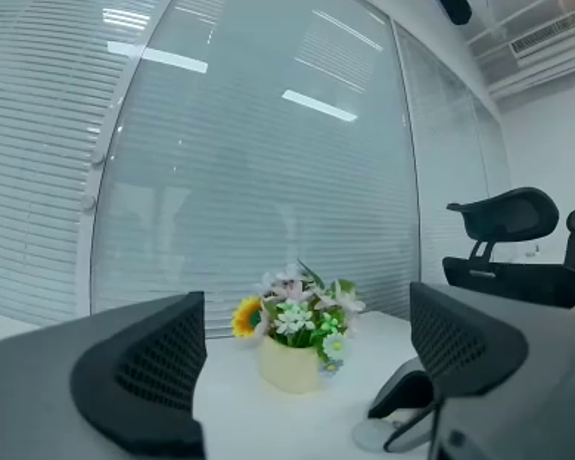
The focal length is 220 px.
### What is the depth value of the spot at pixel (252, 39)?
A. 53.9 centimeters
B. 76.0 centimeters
A. 53.9 centimeters

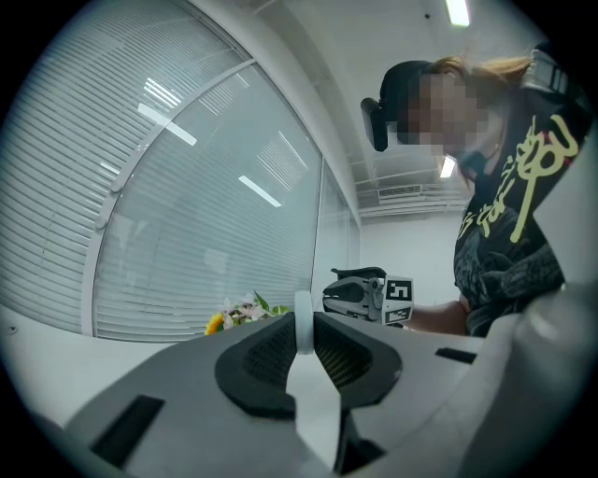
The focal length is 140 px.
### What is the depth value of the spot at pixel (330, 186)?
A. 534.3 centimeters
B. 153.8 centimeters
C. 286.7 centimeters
B. 153.8 centimeters

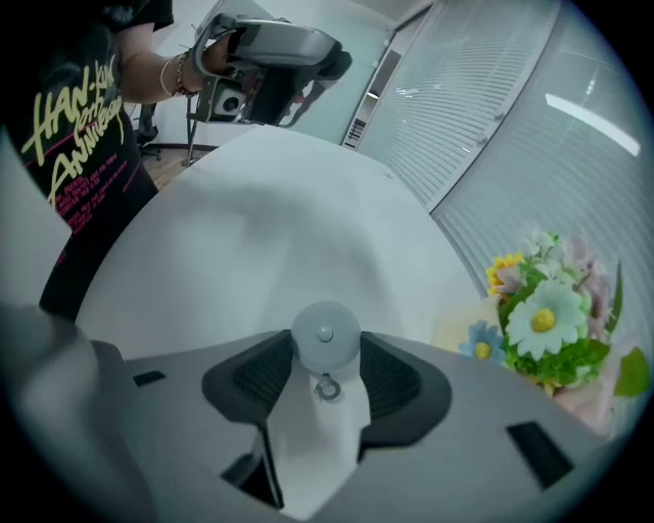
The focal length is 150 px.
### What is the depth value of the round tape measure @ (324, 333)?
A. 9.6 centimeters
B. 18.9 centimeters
A. 9.6 centimeters

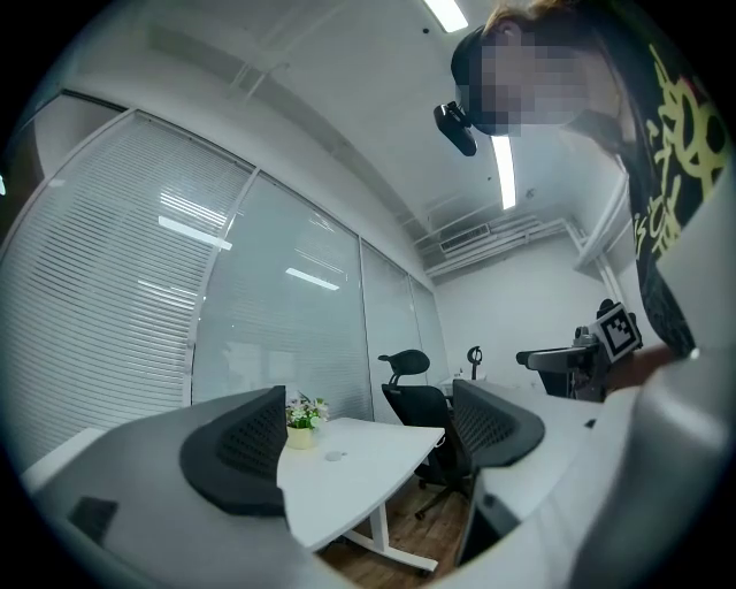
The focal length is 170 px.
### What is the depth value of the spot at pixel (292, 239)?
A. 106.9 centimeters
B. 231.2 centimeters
A. 106.9 centimeters

